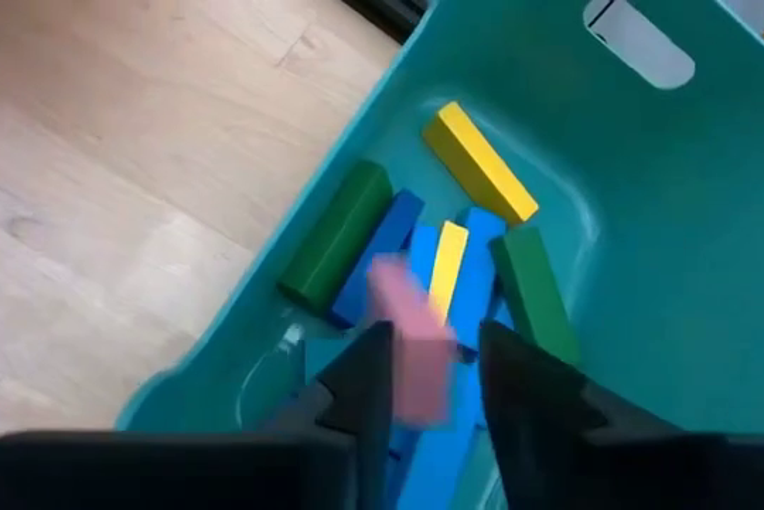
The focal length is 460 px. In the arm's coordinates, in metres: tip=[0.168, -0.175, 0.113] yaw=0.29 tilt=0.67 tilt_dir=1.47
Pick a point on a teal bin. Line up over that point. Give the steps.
Teal bin: pixel (672, 213)
Spot straight below the gripper: (341, 357)
Gap right in the picture ≈ 0.172 m
Gap up in the picture ≈ 0.077 m
Picture right, in the arm's axes = (cos(yaw), sin(yaw)) = (cos(0.29), sin(0.29)) = (0.958, 0.286)
Picture up, in the arm's axes = (-sin(yaw), cos(yaw)) = (-0.286, 0.958)
Move = gap right × picture right + gap up × picture up = 0.172 × (0.958, 0.286) + 0.077 × (-0.286, 0.958) = (0.143, 0.123) m
New position = tip + move = (0.168, -0.175) + (0.143, 0.123) = (0.311, -0.052) m
Distance to move = √(0.143² + 0.123²) = 0.189 m
Lined up already (within 0.02 m)? 0.189 ≥ 0.02, so no
